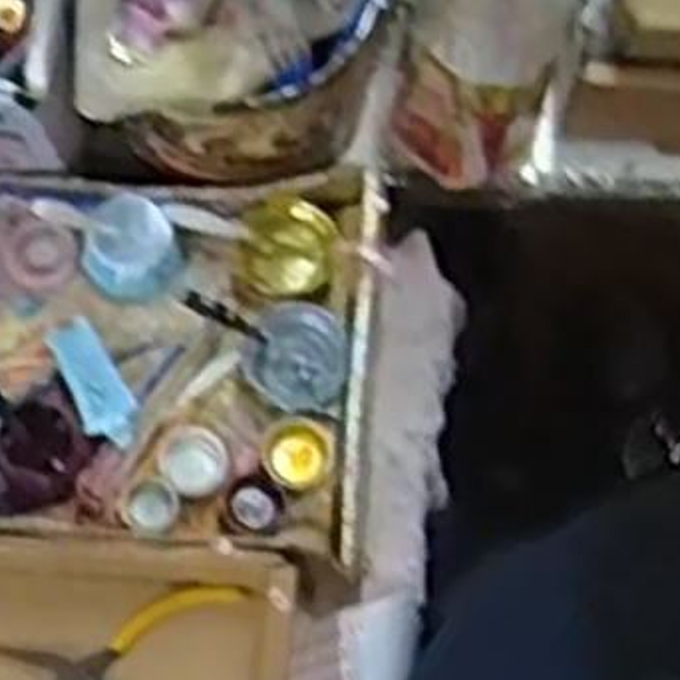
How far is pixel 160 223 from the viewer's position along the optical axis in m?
0.764

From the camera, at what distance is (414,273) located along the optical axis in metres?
0.790

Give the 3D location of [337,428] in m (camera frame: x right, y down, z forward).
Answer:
(-0.002, 0.043, 0.749)

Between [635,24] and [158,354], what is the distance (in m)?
0.270

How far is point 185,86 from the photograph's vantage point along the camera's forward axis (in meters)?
0.662

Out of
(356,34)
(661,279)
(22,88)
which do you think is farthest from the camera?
(661,279)

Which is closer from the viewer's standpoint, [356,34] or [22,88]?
[22,88]

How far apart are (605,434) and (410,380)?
0.638 m

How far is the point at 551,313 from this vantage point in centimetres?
113.1

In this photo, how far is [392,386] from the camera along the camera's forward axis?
2.460 feet

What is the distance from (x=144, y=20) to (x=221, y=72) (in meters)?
0.041

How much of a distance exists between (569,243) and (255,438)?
1.234 feet

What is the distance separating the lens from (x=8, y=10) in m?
0.614

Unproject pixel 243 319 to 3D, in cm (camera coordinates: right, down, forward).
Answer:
(-4.7, -1.0, 76.2)

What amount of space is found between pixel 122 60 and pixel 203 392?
0.556 feet

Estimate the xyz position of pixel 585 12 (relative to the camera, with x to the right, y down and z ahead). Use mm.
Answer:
(117, -155, 770)

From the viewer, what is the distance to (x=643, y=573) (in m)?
0.325

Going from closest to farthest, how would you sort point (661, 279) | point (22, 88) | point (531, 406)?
point (22, 88) < point (661, 279) < point (531, 406)

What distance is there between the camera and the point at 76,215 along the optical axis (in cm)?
74.8

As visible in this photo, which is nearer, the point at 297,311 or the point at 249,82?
the point at 249,82

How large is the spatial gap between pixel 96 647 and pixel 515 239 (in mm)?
460

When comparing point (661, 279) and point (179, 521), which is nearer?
point (179, 521)

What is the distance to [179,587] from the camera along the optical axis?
722 mm
